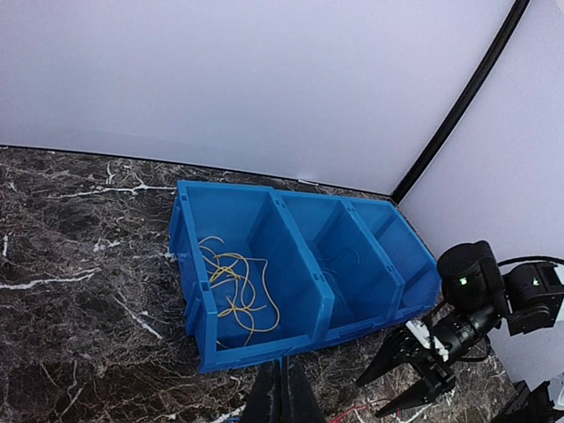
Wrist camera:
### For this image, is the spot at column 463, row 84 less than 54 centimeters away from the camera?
no

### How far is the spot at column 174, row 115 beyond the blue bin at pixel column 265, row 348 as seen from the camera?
24.7 centimeters

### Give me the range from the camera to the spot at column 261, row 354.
32.4 centimeters

